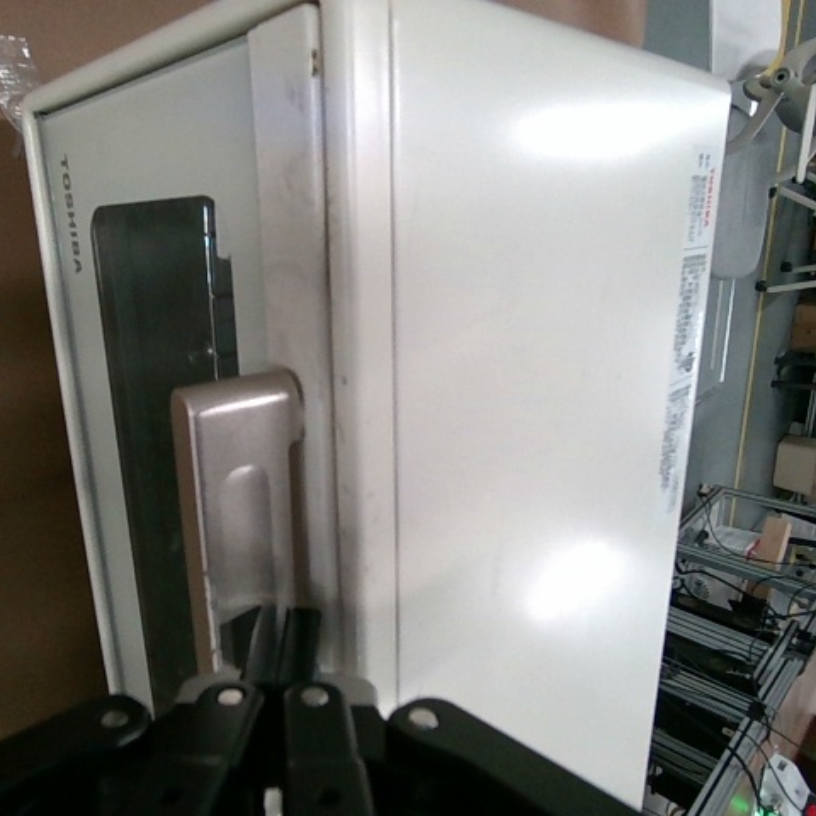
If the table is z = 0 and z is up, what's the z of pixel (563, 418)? About 21.3 cm
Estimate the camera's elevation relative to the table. About 30.3 cm
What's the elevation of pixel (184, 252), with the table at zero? About 14.1 cm
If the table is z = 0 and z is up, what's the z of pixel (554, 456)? About 21.2 cm
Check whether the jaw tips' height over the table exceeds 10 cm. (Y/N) Y
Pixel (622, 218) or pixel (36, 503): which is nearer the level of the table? Pixel (36, 503)
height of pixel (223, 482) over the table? About 19.2 cm
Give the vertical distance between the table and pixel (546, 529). About 21.1 cm
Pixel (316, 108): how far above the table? About 20.3 cm
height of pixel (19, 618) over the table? About 0.0 cm
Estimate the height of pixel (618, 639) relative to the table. About 21.2 cm
